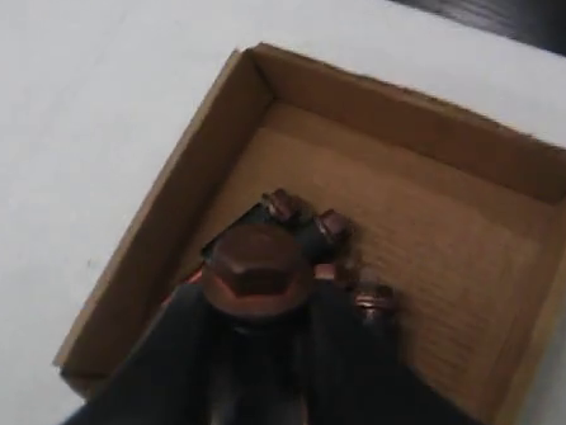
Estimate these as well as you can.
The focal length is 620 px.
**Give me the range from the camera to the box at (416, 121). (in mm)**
260 mm.

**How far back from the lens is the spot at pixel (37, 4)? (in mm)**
363 mm.

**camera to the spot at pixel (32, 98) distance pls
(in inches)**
13.5 in.

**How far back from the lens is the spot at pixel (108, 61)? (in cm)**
33.8 cm.

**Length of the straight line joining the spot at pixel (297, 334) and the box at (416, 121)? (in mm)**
169 mm.

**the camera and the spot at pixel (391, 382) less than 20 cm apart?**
Yes.

